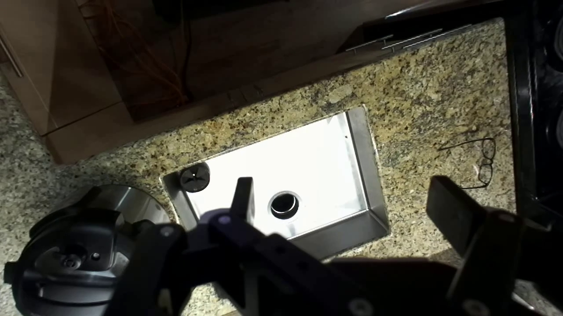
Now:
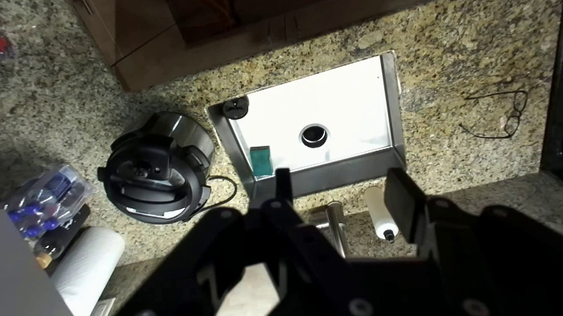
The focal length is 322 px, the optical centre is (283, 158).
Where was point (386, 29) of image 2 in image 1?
[355, 82]
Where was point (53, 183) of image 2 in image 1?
out of view
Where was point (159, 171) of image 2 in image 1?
[99, 258]
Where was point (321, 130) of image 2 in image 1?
[290, 198]
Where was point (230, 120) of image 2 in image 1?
[188, 193]
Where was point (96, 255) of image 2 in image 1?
out of view
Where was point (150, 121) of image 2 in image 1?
[88, 195]
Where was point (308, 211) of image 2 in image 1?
hidden
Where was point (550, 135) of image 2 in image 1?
[520, 182]
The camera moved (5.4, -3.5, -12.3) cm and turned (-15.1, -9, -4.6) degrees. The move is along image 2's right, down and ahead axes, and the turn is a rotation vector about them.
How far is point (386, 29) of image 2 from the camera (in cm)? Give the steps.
In image 1: (355, 82)
Lens distortion: small
Without the rotation = (355, 82) rotated by (15.1, 9, 4.6) degrees = (433, -14)
Shift in x = 433 − 386 = 47 px
Pixels from centre = 433 − 283 = 150 px
Depth = (focal length × move right − pixels from centre × move ahead) / shift = (322 × 5.4 − 150 × (-12.3)) / 47 = (1738.8 − (-1845)) / 47 = 3583.8 / 47 = 76.3 cm
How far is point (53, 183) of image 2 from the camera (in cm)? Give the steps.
In image 1: out of view, so can't triangulate
Depth by eye ≈ 91.2 cm
